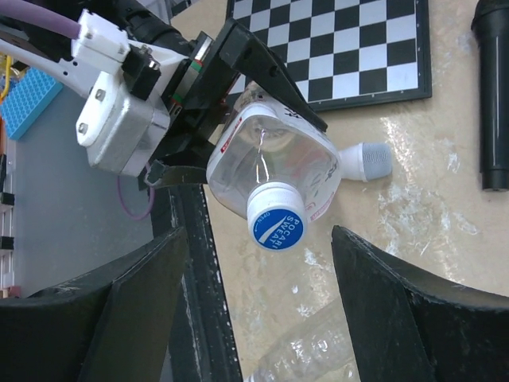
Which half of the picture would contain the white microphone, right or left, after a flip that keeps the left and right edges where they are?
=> Right
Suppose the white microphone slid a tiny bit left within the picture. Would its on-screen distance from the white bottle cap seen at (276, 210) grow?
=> No
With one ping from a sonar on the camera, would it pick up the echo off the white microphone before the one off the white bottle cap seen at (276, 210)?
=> No
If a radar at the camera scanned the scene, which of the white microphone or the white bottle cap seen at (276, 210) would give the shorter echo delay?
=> The white bottle cap
